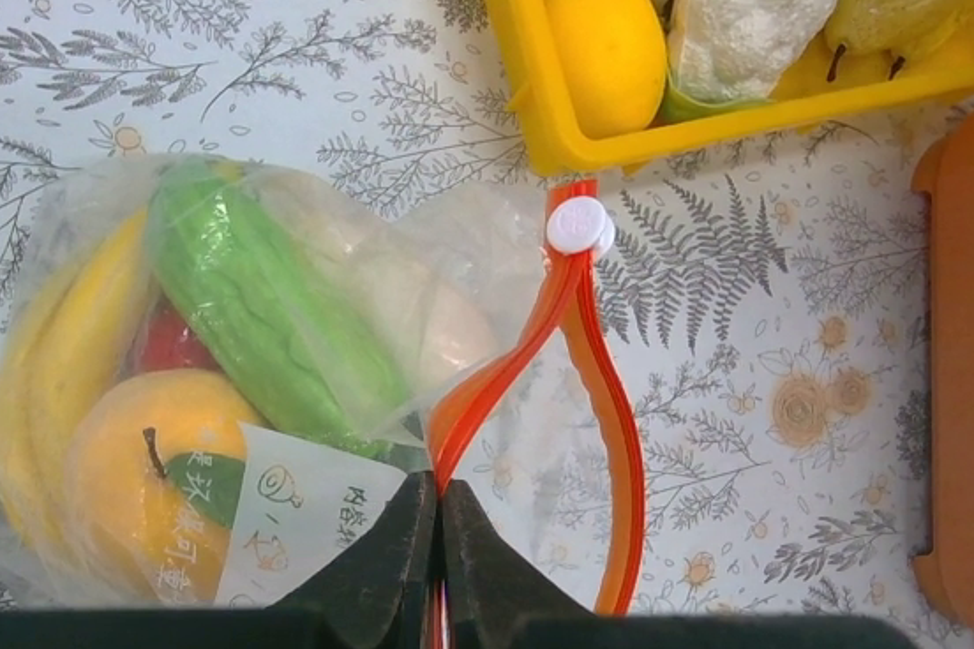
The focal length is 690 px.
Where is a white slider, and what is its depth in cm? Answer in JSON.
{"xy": [576, 228], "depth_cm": 16.3}
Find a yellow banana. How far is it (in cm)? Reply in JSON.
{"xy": [50, 358], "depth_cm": 25.0}
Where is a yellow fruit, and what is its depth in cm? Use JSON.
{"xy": [142, 455], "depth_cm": 21.7}
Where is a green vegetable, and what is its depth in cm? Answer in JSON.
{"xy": [256, 305], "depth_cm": 22.6}
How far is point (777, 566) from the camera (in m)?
0.412
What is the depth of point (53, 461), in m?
0.240
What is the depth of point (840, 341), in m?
0.430
